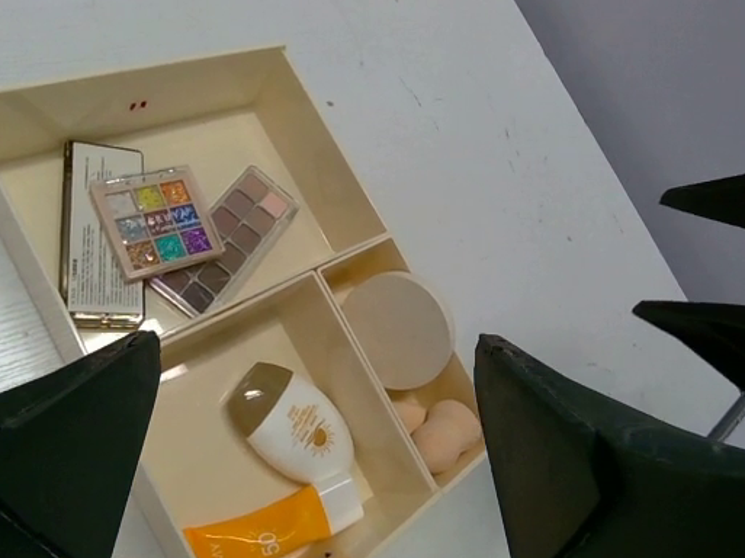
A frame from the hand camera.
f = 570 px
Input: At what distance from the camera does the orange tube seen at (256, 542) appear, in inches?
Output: 13.5in.
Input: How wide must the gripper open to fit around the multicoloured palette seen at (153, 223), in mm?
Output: 69mm.
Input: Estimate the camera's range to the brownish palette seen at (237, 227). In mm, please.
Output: 429mm.
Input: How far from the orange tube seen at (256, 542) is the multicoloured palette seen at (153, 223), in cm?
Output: 21.5cm.
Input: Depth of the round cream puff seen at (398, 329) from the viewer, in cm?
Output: 41.3cm.
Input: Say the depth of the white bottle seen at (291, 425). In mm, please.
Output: 375mm.
